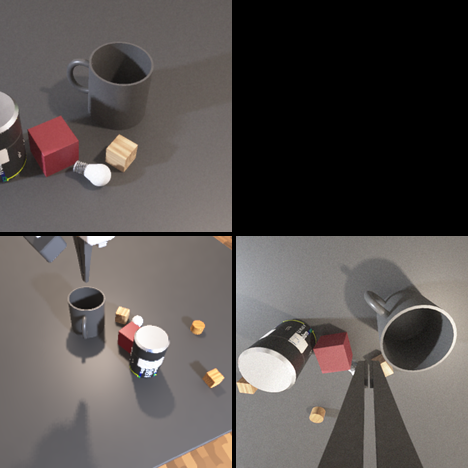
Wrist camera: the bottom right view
Prompt: What's the length of the vector from the can @ <278, 356> to the mug @ <412, 330>? In inches, please. A rough figure will do.
Response: approximately 9 inches

Prompt: Is the block @ <333, 352> located more distant from the camera compared to the can @ <278, 356>?
Response: yep

Prompt: Looking at this photo, what's the depth of point <366, 326>? In inches, please. A rough figure will do.
Response: approximately 11 inches

Prompt: checking depth order, the mug @ <412, 330> or the cube @ <245, 386> nearer the camera?
Response: the mug

